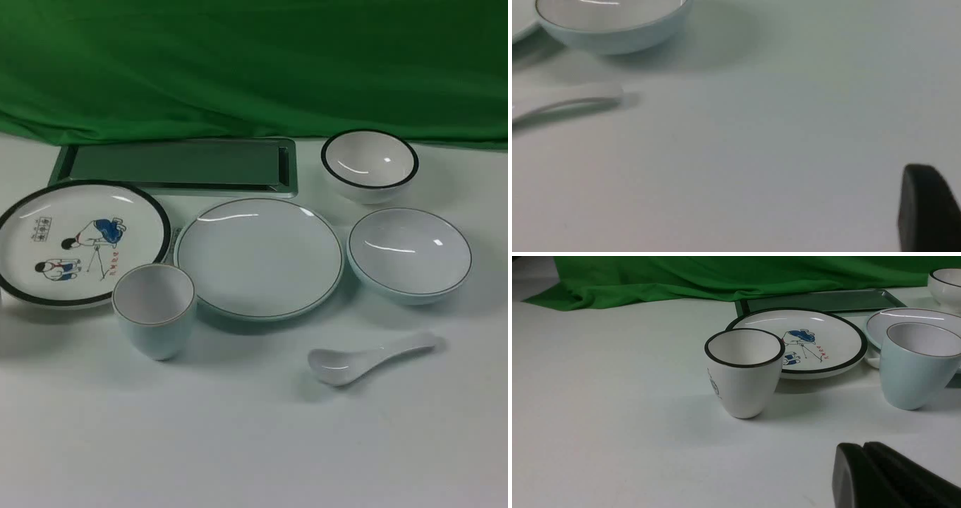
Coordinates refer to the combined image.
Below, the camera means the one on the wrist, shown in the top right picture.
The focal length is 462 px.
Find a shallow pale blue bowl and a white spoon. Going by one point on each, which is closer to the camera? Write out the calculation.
Shallow pale blue bowl: at (615, 5), depth ~ 47.7 cm
White spoon: at (537, 109), depth ~ 33.9 cm
Compare the depths: 33.9 < 47.7
Closer to the camera: white spoon
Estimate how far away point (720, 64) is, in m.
0.40
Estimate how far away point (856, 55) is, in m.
0.42
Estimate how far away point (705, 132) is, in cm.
33.0
